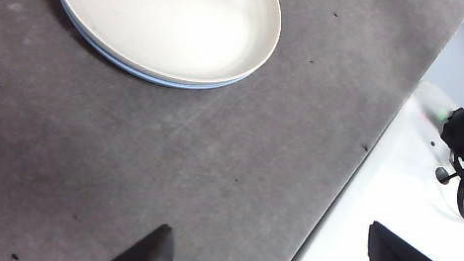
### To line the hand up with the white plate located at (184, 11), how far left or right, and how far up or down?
Left: 8.3 centimeters / up: 2.6 centimeters.

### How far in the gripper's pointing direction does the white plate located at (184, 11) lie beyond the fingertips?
~32.7 centimeters.

